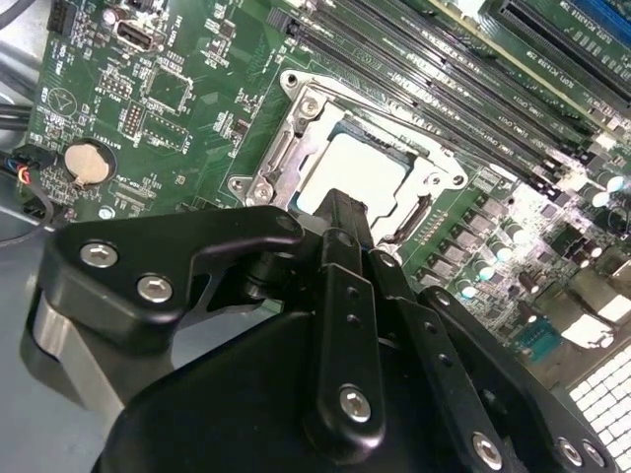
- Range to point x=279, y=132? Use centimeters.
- 17.9 centimeters
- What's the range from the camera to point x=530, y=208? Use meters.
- 0.205 meters
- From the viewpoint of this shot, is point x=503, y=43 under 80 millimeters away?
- Nope
